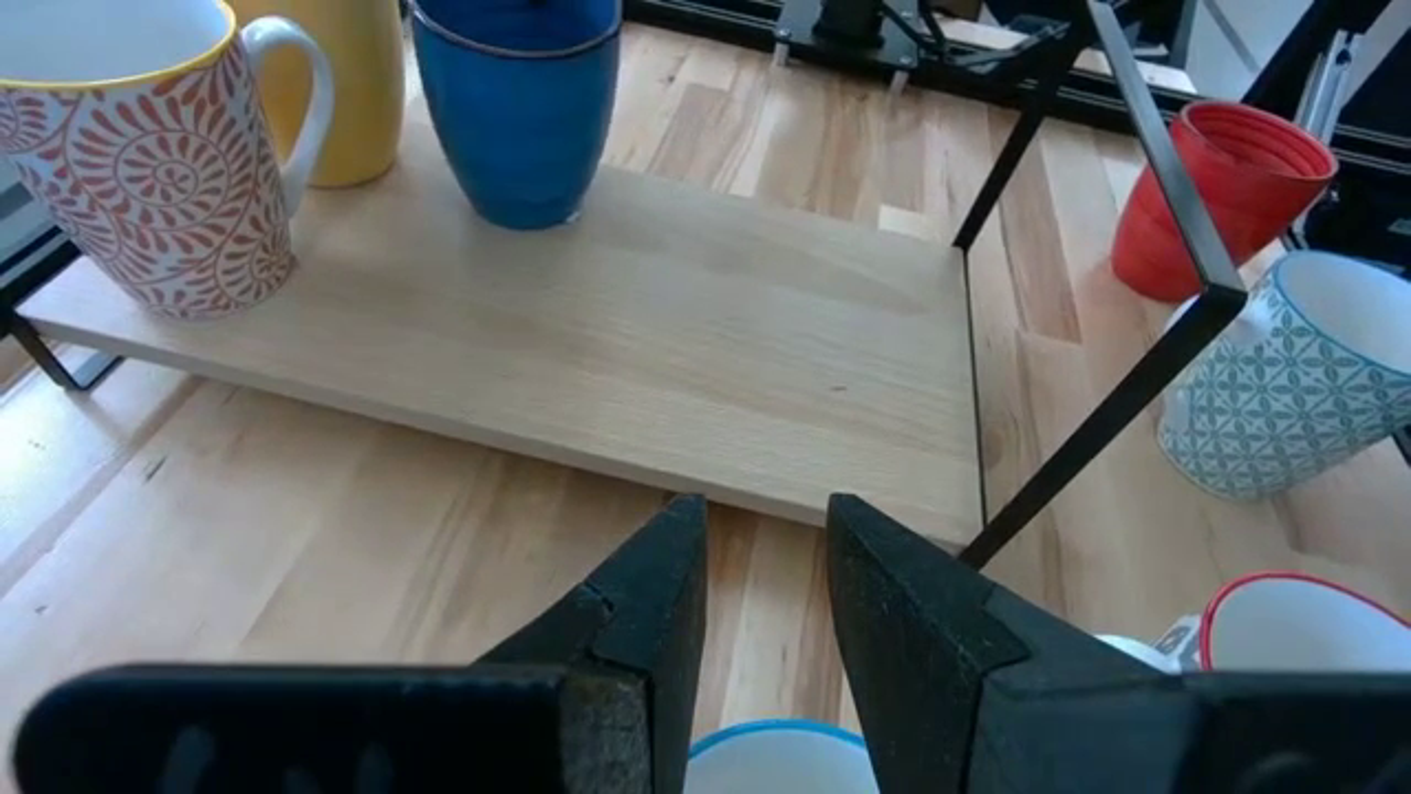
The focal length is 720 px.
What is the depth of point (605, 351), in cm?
32.2
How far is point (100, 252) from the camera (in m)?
0.262
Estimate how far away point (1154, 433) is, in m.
0.399
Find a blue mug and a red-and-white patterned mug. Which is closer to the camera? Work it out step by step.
Blue mug: pixel (516, 56), depth ≈ 28.1 cm
Red-and-white patterned mug: pixel (135, 133), depth ≈ 22.7 cm
Depths: 22.7 < 28.1
Answer: red-and-white patterned mug
